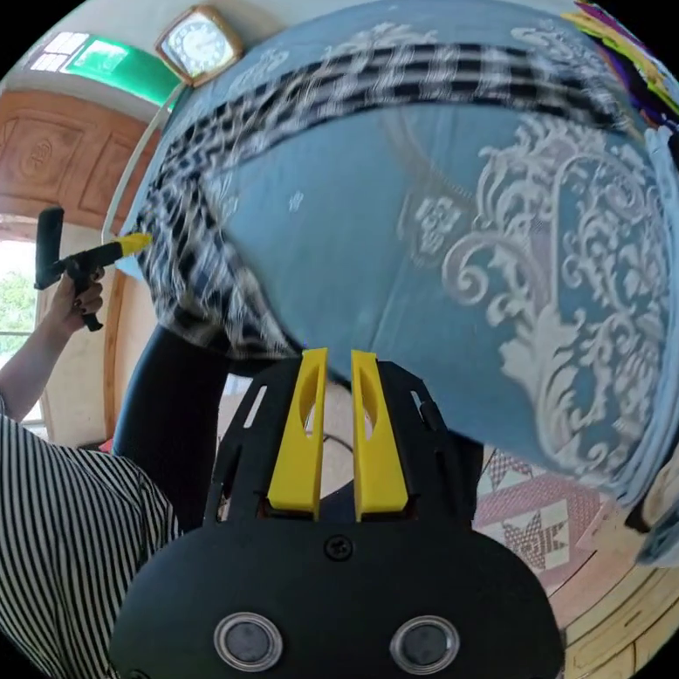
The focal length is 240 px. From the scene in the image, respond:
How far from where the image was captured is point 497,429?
0.146 m

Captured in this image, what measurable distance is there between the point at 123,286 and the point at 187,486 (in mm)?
3248

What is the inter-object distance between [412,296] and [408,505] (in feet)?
0.512

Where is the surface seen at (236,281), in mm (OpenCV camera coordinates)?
(-121, -70, 269)

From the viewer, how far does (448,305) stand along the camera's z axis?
0.566 ft

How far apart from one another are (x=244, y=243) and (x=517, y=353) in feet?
1.016

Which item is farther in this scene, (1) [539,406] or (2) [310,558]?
(1) [539,406]

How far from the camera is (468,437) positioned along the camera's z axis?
0.159m

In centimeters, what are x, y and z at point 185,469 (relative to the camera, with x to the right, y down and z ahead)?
(-22.2, 18.2, 27.7)

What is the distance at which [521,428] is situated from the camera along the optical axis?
138 mm

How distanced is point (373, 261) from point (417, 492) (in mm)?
182

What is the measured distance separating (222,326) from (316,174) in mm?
233

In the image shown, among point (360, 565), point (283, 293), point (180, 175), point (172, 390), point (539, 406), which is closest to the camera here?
point (360, 565)

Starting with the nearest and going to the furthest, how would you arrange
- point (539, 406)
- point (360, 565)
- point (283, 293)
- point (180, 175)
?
point (360, 565), point (539, 406), point (283, 293), point (180, 175)

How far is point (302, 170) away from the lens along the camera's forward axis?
0.841 feet

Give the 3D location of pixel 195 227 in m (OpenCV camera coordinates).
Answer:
(-0.240, -0.193, 0.348)

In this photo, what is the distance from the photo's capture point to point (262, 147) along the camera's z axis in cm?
30.4

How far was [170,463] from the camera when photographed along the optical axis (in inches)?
10.40

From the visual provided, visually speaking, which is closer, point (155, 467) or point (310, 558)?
point (310, 558)

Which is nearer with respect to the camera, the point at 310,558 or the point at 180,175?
the point at 310,558

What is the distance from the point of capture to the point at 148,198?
0.505 m

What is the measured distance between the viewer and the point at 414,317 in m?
0.183
